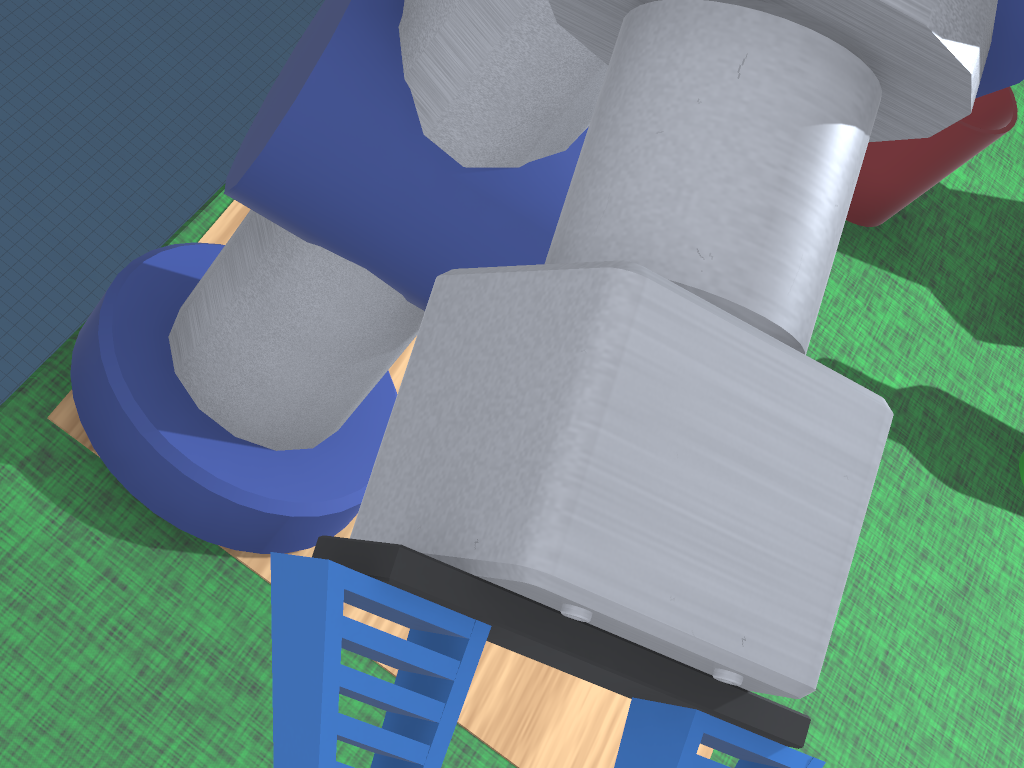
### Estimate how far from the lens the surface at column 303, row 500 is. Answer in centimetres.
90.1 cm.

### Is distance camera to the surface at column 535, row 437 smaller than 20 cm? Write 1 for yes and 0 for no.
0

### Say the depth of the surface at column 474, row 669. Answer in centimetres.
36.7 cm.

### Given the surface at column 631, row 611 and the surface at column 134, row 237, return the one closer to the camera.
The surface at column 631, row 611.

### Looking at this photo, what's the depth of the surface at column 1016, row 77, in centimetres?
41.8 cm.

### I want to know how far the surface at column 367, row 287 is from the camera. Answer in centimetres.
84.2 cm.

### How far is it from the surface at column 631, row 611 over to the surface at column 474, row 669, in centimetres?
2.7 cm.

